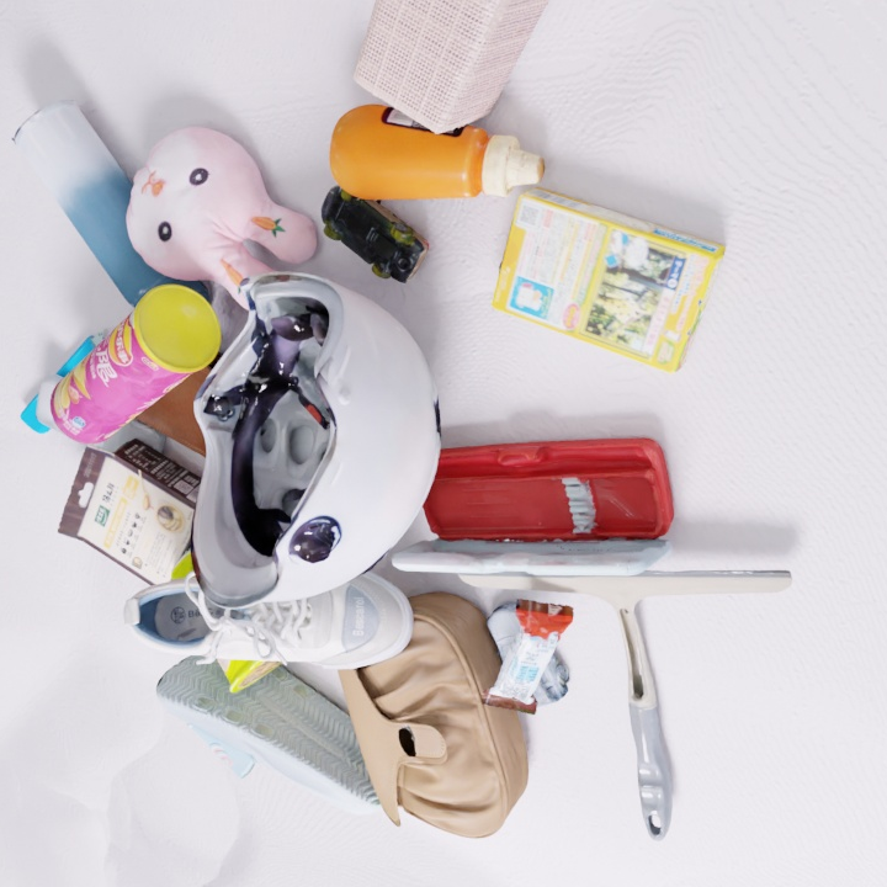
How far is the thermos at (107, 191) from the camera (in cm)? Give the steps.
Edges: (38, 110), (161, 285)
True size across the line of sight ≈ 18.3 cm
Size in the image = √((161 - 38)² + (285 - 110)²) = 214 px
Focal length ≈ 1130 px
Distance = focal length × true size / size in the image = 1130 × 18.3 / 214 = 96.6 cm
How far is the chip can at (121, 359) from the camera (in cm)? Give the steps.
Edges: (64, 434), (208, 301)
True size across the line of sight ≈ 16.4 cm
Size in the image = √((208 - 64)² + (434 - 301)²) = 196 px
Distance = focal length × true size / size in the image = 1130 × 16.4 / 196 = 94.6 cm
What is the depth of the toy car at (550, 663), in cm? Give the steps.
Edges: (528, 600), (528, 712)
True size across the line of sight ≈ 9.1 cm
Size in the image = 712 - 600 = 112 px
Distance = focal length × true size / size in the image = 1130 × 9.1 / 112 = 91.8 cm
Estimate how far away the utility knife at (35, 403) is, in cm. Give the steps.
Edges: (96, 334), (32, 430)
True size across the line of sight ≈ 11.3 cm
Size in the image = √((96 - 32)² + (430 - 334)²) = 115 px
Distance = focal length × true size / size in the image = 1130 × 11.3 / 115 = 111.0 cm
